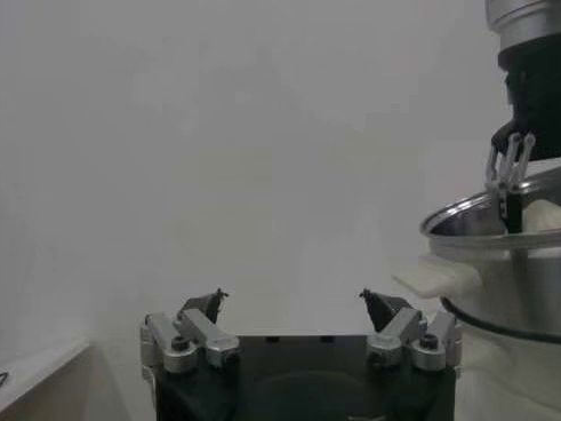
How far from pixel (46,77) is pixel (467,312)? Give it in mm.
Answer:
739
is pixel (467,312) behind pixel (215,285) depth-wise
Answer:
No.
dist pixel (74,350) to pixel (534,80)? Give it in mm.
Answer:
758
